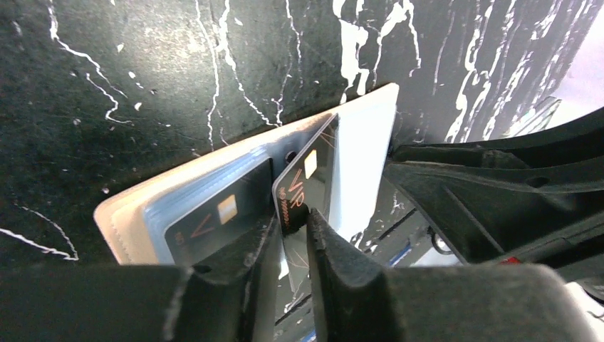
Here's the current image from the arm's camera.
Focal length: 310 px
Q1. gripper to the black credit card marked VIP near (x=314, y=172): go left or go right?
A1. Right.

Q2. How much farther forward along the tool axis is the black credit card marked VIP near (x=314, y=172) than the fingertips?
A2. About 1.2 cm.

